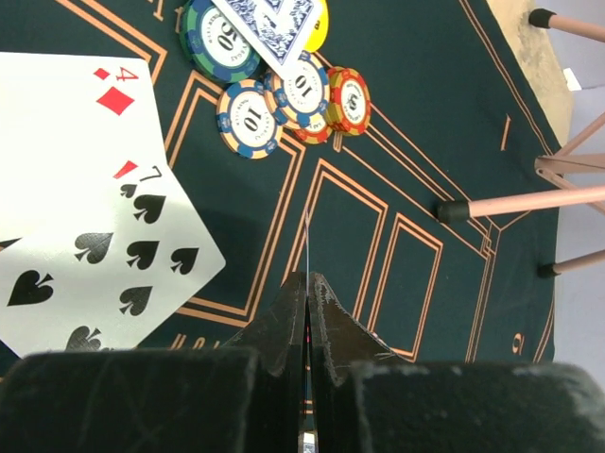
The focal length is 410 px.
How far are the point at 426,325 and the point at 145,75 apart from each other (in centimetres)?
29.1

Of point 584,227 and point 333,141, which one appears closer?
point 333,141

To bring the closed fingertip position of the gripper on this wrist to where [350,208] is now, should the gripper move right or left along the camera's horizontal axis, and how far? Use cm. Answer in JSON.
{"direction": "right", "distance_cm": 3.1}

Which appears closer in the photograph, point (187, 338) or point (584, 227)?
point (187, 338)

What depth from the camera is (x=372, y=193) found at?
288mm

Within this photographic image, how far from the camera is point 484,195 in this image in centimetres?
41.7

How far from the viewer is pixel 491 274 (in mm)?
443

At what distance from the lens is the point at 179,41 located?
0.605 ft

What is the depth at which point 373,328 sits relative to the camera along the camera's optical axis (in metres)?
0.30

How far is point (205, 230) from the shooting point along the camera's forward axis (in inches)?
7.84

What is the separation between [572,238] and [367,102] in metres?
0.51

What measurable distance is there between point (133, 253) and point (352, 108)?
0.15 m

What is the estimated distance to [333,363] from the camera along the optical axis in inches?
2.80

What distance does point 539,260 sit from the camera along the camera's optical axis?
0.55m

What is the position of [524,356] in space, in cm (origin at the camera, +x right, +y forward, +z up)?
(29.6, 53.5, -17.3)

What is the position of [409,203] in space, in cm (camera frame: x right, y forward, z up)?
(8.4, 32.1, 1.8)

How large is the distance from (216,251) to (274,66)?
3.80 inches

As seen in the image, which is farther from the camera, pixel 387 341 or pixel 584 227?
pixel 584 227

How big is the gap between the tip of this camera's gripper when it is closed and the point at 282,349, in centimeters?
6.8

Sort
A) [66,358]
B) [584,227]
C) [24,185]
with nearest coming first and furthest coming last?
[66,358] < [24,185] < [584,227]

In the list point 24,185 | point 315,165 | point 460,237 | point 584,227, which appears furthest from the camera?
point 584,227

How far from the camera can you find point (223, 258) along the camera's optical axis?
207 mm

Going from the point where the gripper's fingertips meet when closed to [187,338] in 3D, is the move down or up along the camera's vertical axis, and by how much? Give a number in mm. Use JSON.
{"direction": "down", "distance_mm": 25}

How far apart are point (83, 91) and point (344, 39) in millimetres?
163

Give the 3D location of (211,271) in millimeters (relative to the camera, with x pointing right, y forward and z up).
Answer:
(-45, 203, -22)

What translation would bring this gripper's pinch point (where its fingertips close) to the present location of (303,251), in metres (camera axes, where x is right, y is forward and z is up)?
(0.000, 0.098, 0.013)

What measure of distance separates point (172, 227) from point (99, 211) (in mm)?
32
